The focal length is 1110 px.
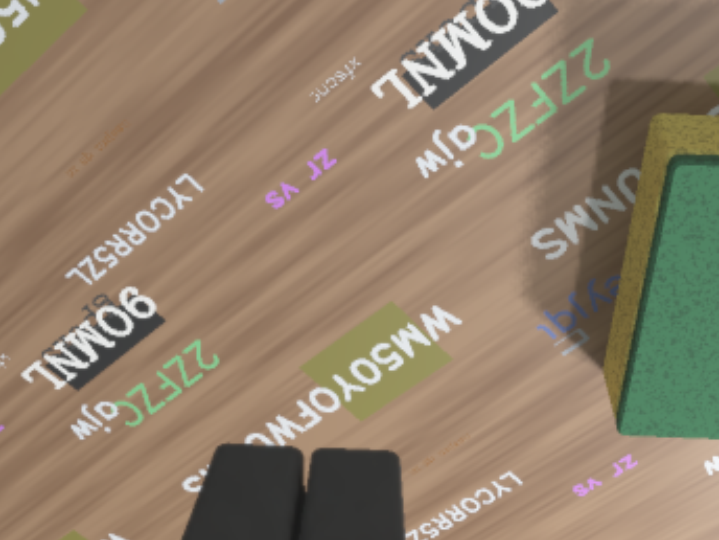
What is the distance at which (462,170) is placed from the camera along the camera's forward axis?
1.155 feet

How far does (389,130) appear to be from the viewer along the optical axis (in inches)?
13.61

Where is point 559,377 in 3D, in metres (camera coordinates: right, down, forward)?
(0.072, 0.039, 0.395)

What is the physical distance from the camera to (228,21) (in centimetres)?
32.9

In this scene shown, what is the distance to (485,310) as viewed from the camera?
1.249 feet

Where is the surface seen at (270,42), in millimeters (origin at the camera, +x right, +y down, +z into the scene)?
(-26, -67, 332)

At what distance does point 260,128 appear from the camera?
13.65 inches

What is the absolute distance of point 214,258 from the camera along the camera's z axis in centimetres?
37.3

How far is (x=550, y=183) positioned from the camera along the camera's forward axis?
1.160ft

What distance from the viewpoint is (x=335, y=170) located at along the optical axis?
35.4 cm

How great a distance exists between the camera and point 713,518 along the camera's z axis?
0.43 m
